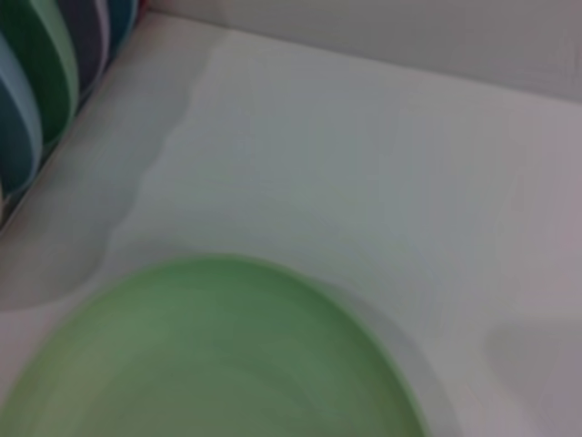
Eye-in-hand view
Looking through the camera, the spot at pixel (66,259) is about 311mm away.
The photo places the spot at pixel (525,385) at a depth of 266mm.
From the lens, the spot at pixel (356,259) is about 300mm away.
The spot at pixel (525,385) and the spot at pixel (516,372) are 7mm apart.
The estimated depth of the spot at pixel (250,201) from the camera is 320mm.
